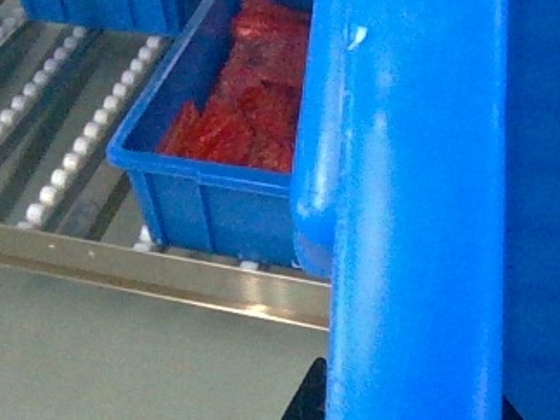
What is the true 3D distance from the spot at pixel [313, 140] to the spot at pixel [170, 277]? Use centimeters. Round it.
About 79 centimeters apart.
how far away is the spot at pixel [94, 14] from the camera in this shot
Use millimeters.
The depth is 1317 millimeters.
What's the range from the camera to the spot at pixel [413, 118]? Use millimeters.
Roughly 67 millimeters.
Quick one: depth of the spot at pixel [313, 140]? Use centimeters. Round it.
It's 8 centimeters away.
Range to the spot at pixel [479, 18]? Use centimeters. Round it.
Maybe 7 centimeters.
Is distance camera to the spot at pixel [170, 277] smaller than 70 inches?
Yes.
